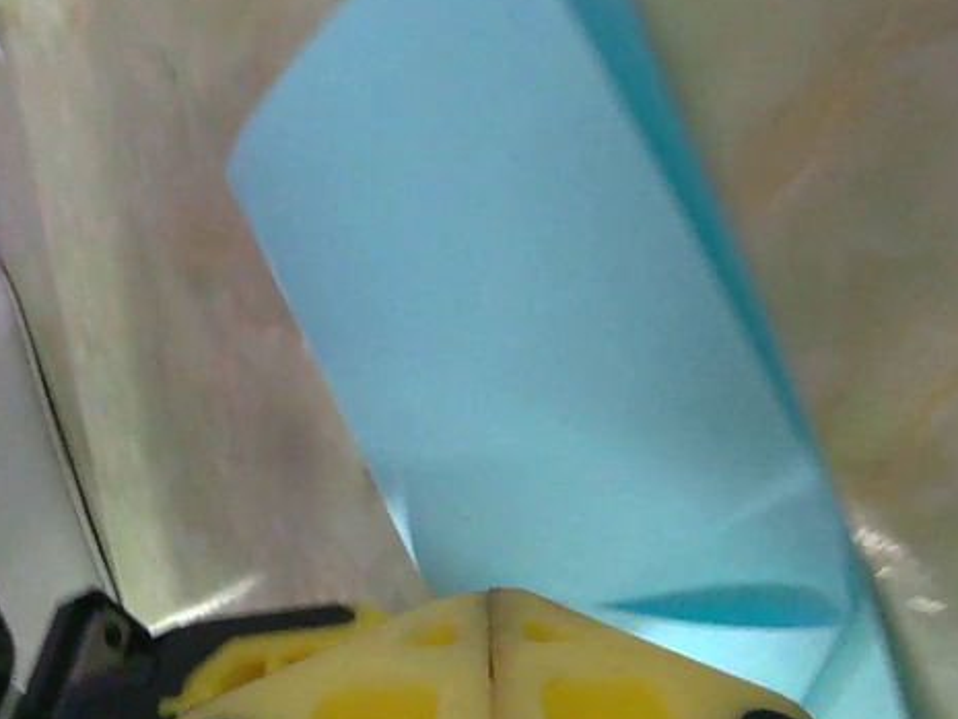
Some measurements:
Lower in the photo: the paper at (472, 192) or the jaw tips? the jaw tips
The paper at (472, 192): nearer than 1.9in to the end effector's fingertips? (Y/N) N
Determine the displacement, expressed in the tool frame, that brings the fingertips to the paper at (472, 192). 0.1in left, 1.4in up, 2.2in forward
